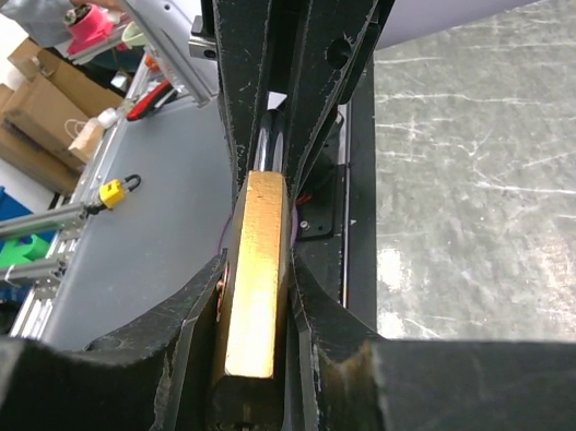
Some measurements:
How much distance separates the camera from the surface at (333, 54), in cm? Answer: 13.5cm
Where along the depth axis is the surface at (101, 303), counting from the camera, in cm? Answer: 65.3cm
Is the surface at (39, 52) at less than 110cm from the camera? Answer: no
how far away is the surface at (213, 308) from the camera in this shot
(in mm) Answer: 108mm
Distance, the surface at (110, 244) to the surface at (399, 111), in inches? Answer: 20.2in
